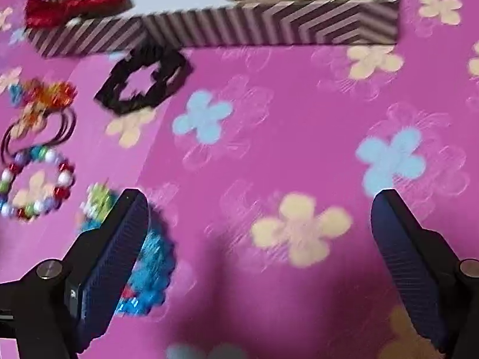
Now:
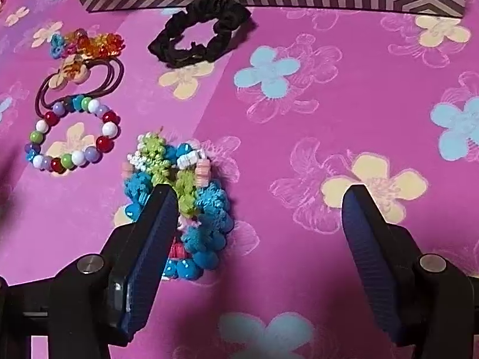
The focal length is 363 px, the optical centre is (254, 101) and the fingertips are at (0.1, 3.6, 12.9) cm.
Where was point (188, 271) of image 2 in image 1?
[137, 309]
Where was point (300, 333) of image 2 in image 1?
out of view
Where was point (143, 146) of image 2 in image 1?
[93, 196]
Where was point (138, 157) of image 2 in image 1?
[90, 206]
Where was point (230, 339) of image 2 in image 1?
out of view
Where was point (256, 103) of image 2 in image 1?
[192, 149]
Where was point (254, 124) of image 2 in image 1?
[190, 170]
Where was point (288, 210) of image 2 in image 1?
[221, 251]
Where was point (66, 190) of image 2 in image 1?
[31, 237]
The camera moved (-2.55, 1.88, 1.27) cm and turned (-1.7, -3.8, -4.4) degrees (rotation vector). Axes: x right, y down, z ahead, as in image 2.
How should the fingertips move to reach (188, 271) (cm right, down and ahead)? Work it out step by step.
Match in image 1: (137, 309)
Lens distortion: too large to triangulate
Depth ~ 14.1 cm
Right of the camera ~ -2.8 cm
Down from the camera ~ 7.3 cm
Offset = (right, down, depth) - fingertips = (-2.8, 7.3, 14.1) - (0.1, 3.6, 12.9) = (-2.9, 3.7, 1.2) cm
Would closing now pinch that exact spot? no
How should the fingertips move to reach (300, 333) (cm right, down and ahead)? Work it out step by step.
Match in image 1: out of view, so can't triangulate
Depth ~ 12.1 cm
Right of the camera ~ 1.8 cm
Down from the camera ~ 9.1 cm
Offset = (right, down, depth) - fingertips = (1.8, 9.1, 12.1) - (0.1, 3.6, 12.9) = (1.7, 5.5, -0.8) cm
Would closing now pinch that exact spot? no
